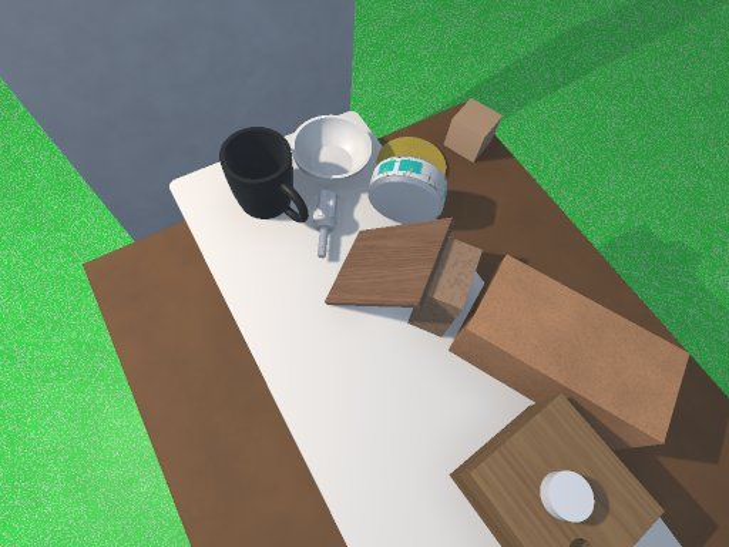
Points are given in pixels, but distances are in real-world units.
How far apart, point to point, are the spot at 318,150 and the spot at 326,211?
10.7 cm
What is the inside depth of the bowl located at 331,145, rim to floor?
3.0 cm
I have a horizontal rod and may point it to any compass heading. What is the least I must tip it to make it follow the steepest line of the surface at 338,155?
1°
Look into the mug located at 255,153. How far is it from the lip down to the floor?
7.0 cm
